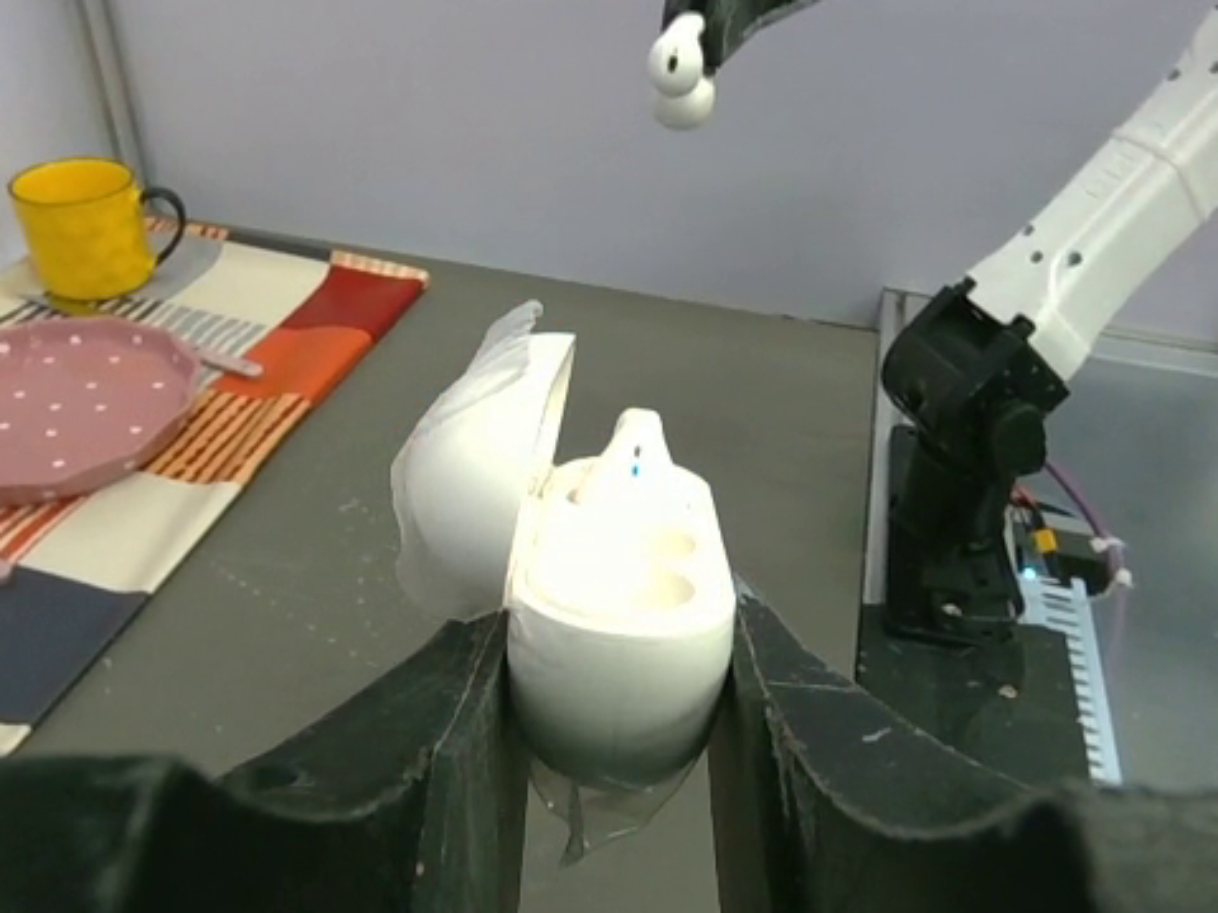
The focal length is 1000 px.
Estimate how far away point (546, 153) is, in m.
0.85
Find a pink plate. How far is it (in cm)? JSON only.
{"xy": [31, 412], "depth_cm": 64.8}
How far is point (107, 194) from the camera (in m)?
0.74
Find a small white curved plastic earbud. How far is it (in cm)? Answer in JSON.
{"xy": [676, 54], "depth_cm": 22.5}
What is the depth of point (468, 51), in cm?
82.0
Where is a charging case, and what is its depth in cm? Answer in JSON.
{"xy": [602, 556], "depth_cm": 11.1}
